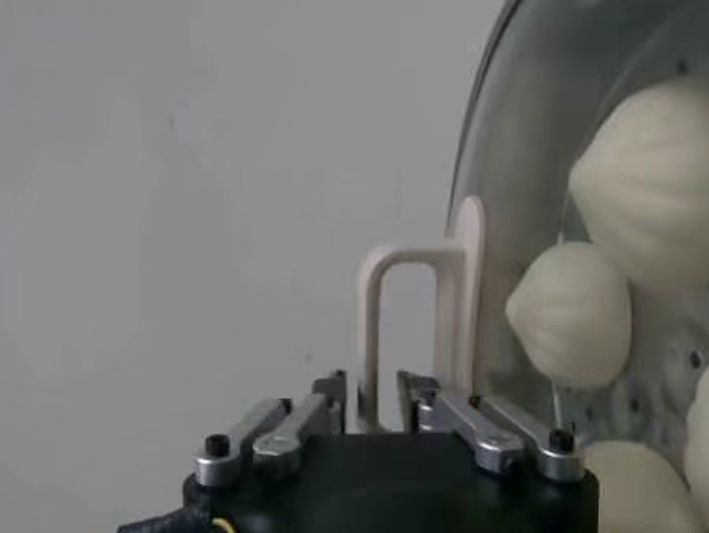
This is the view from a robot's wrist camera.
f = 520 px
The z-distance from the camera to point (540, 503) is 14.1 centimetres.
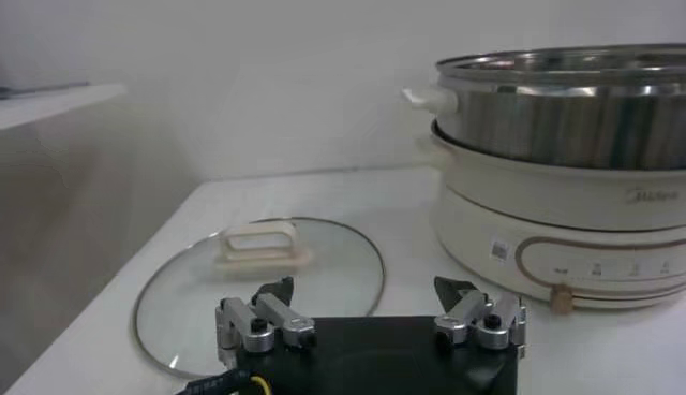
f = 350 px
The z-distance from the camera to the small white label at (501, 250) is 34.6 centimetres.
